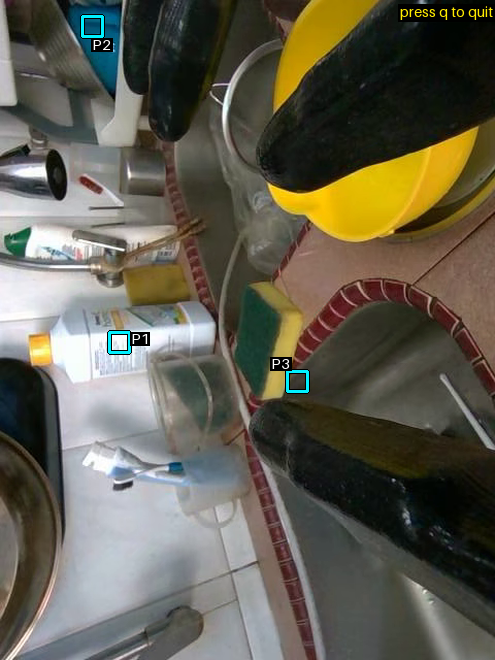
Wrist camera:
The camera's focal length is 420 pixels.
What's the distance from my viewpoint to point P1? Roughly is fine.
~0.50 meters
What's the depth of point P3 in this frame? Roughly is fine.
~0.42 meters
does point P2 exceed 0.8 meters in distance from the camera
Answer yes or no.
No
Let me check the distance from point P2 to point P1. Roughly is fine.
~0.47 meters
